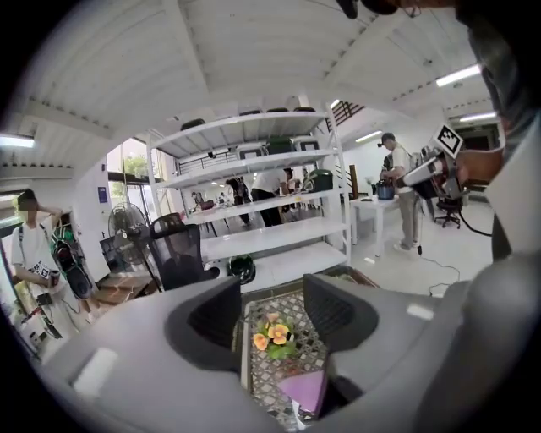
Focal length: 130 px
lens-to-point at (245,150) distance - 1.21 metres
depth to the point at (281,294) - 0.56 metres
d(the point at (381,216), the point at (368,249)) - 0.65 metres
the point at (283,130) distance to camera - 1.37 metres
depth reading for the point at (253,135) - 1.37 metres
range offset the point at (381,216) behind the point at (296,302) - 0.83 metres
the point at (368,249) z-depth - 1.70 metres
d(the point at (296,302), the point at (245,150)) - 1.33 metres
